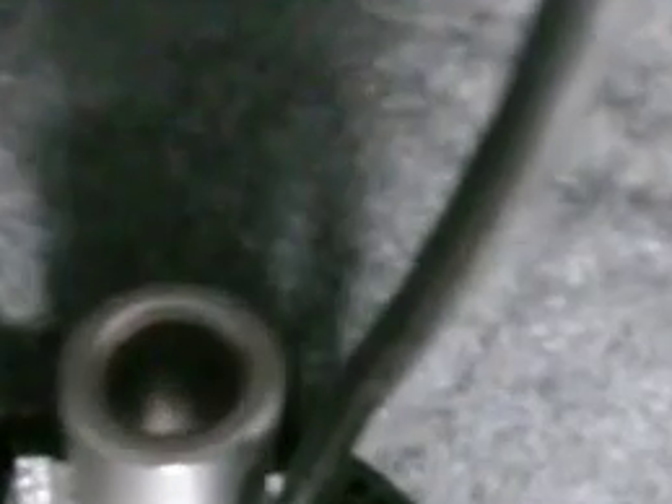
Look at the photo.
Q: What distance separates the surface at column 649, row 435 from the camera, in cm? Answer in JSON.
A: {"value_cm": 16.3}
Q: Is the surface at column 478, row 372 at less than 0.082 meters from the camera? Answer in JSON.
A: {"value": false}
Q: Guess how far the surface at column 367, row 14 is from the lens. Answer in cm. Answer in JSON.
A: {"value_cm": 13.4}
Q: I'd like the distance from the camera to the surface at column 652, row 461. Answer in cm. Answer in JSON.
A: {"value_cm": 16.5}
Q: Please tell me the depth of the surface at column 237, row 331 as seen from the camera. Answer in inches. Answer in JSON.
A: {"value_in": 4.3}
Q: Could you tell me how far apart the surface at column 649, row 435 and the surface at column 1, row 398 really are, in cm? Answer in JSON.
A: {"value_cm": 8.6}
